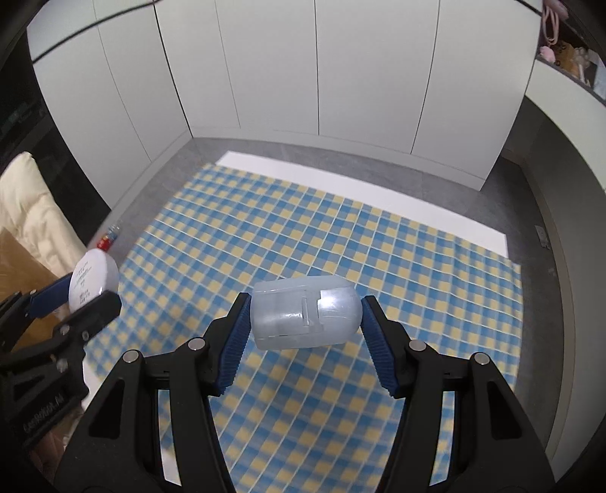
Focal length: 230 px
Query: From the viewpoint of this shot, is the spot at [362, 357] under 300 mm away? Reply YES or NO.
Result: YES
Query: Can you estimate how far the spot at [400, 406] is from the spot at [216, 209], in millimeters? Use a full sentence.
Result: The vector from the spot at [216, 209] to the spot at [400, 406] has a length of 358 mm.
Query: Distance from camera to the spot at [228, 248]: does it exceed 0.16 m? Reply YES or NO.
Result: YES
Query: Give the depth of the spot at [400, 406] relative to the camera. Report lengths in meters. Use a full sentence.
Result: From the viewpoint of this photo, the spot at [400, 406] is 0.179 m away.
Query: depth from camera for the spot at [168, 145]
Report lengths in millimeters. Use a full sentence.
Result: The estimated depth of the spot at [168, 145] from the camera is 1194 mm.
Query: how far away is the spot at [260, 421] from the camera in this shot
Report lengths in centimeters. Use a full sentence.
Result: The distance from the camera to the spot at [260, 421] is 17.9 cm.
